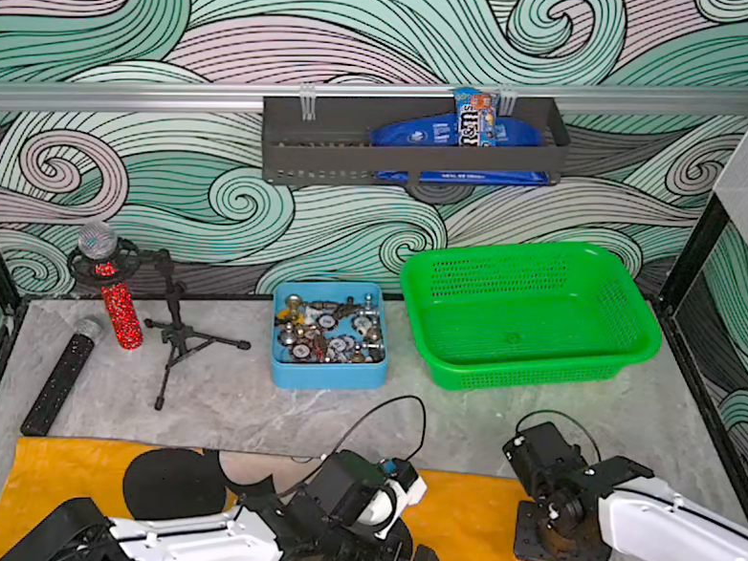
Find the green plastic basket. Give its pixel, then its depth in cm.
(568, 315), 120.5 cm
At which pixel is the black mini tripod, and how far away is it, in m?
(180, 338), 1.093 m
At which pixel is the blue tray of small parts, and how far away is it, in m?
(332, 335), 1.174 m
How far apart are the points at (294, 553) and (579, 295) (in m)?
0.797
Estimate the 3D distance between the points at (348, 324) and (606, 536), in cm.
65.5
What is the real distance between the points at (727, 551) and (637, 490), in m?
0.092
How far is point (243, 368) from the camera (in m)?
1.146
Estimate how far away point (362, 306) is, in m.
1.209
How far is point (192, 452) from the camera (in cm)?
101.1
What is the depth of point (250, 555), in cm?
60.0
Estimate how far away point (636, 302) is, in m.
1.117
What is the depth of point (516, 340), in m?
1.169
